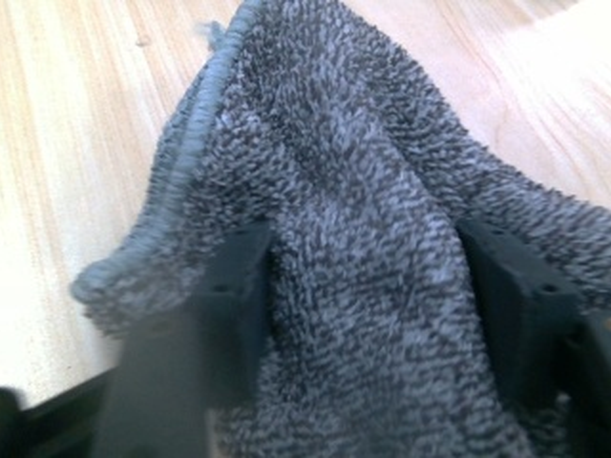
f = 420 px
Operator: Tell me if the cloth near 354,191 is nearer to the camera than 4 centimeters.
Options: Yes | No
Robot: No
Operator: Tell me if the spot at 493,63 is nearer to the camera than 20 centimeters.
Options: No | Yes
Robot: Yes
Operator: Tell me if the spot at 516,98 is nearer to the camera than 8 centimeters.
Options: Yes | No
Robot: No
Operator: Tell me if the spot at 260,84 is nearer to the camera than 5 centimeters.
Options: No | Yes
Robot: No
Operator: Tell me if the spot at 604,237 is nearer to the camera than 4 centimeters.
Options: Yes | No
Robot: No
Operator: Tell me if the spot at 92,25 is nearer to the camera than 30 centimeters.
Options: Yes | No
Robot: Yes
